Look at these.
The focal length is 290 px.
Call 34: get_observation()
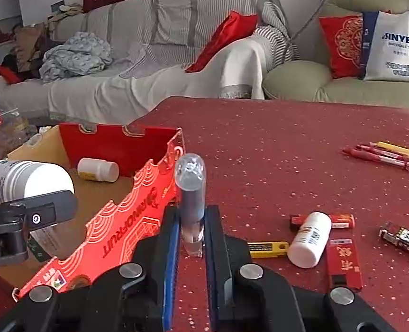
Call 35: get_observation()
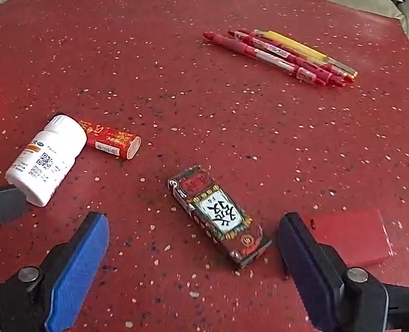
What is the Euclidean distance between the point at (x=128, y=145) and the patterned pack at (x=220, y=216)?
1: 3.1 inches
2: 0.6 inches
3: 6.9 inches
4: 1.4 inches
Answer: 1: 3.1 inches
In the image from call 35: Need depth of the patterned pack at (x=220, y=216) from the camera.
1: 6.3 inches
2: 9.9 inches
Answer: 1: 6.3 inches
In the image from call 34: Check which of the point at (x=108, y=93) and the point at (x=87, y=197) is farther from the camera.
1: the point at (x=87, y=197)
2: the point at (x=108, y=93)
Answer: 2: the point at (x=108, y=93)
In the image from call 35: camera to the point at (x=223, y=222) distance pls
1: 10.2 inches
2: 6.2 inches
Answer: 2: 6.2 inches
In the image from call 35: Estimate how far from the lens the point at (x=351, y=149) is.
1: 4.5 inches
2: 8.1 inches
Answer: 2: 8.1 inches
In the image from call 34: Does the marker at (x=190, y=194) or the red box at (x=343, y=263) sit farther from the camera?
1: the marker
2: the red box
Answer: 2: the red box
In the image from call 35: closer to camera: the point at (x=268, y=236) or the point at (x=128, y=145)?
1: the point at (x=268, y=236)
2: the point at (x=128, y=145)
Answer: 1: the point at (x=268, y=236)
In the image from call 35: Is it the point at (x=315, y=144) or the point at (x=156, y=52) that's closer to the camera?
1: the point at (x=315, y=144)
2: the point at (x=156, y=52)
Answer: 1: the point at (x=315, y=144)
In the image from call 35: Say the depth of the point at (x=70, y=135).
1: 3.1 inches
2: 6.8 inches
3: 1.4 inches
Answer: 2: 6.8 inches
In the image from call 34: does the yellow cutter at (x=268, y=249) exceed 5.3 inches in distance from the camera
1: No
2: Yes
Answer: 2: Yes
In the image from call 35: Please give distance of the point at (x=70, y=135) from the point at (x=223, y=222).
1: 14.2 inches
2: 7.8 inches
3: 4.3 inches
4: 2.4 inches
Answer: 3: 4.3 inches
